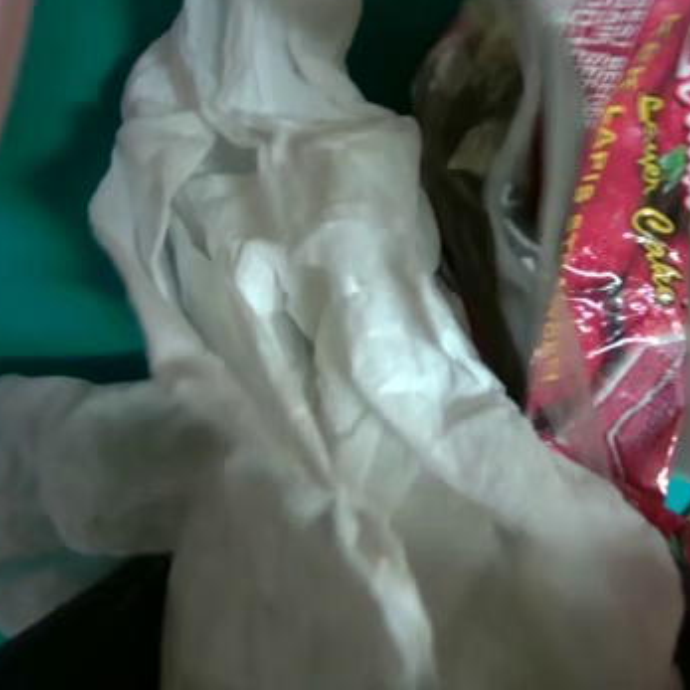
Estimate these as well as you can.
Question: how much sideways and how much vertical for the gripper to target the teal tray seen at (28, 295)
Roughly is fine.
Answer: Left: 5 cm, up: 4 cm.

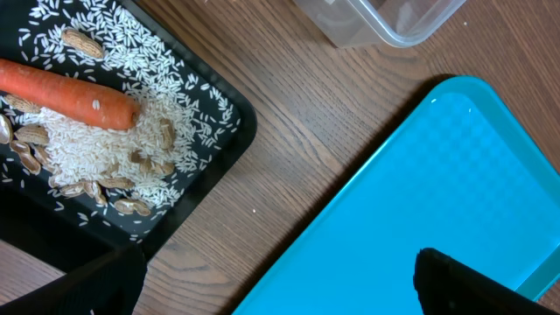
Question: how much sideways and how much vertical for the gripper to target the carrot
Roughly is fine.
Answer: Left: 14 cm, up: 2 cm.

